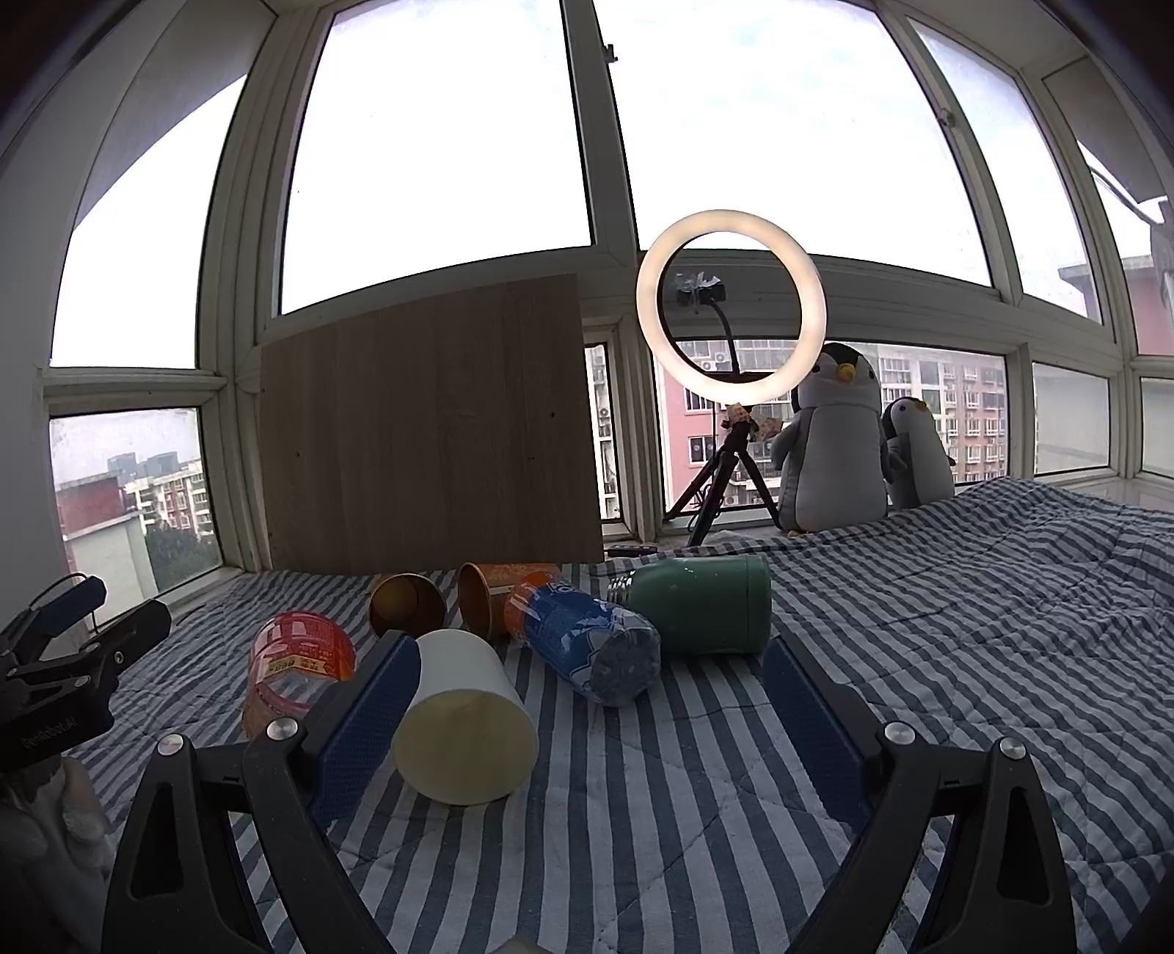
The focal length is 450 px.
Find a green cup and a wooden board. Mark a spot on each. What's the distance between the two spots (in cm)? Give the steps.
Green cup: at (706, 604), depth ≈ 31.3 cm
Wooden board: at (425, 435), depth ≈ 61.0 cm
Offset in the image plane ≈ 36.0 cm
Depth offset = 61.0 − 31.3 = 29.7 cm
Total distance = √(offset in the image plane² + depth offset²) = √(36.0² + 29.7²) = 46.7 cm
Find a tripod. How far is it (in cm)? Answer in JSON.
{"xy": [731, 452], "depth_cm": 59.5}
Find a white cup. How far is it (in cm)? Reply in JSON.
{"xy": [467, 740], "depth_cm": 19.4}
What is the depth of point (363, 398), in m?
0.609
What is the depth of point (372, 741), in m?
0.081
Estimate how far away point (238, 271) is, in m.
0.595
